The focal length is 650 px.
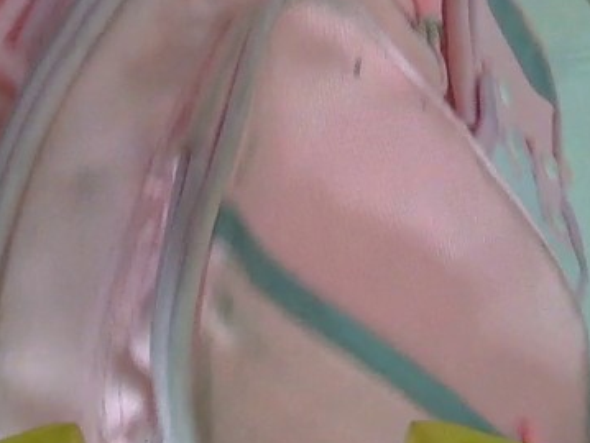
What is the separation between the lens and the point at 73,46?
150 mm

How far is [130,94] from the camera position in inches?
6.13

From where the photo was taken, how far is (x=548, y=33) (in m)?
0.601

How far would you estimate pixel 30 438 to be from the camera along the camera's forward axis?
0.083 m

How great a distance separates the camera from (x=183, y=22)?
174mm
